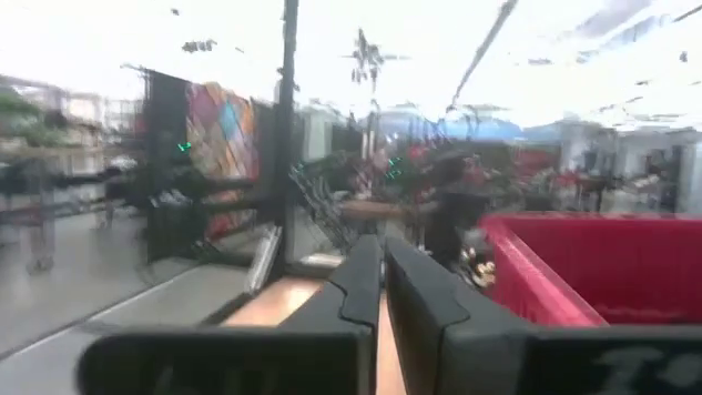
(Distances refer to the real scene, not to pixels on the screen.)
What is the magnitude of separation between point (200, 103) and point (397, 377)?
3699 mm

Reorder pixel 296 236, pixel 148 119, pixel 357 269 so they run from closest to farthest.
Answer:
pixel 357 269 < pixel 296 236 < pixel 148 119

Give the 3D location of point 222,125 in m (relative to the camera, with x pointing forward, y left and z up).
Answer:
(3.706, 1.327, 0.738)

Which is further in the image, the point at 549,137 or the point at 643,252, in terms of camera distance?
the point at 549,137

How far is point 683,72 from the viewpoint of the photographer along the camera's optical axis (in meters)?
4.10

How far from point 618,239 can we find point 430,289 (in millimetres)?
595

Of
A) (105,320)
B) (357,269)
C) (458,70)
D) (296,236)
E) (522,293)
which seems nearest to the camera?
(357,269)

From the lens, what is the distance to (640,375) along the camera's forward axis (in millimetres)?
35

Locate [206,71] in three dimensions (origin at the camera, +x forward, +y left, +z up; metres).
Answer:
(3.619, 1.456, 1.271)

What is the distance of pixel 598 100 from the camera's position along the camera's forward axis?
4256 millimetres

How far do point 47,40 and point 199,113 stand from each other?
4.090 ft

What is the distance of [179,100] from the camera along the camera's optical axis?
3.48 metres

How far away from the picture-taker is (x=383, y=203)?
230.9 centimetres

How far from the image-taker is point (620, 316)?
531 millimetres

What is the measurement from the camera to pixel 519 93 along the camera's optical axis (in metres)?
4.16

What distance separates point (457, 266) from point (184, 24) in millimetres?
3762

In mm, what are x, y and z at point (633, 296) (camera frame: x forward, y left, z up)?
(528, -417, -146)

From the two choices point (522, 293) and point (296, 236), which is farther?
point (296, 236)

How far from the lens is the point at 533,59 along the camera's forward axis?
4.11 metres

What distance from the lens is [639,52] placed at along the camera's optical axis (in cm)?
413.3

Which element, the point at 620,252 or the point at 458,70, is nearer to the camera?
the point at 620,252

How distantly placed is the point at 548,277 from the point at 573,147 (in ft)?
15.81

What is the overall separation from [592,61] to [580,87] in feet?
1.00
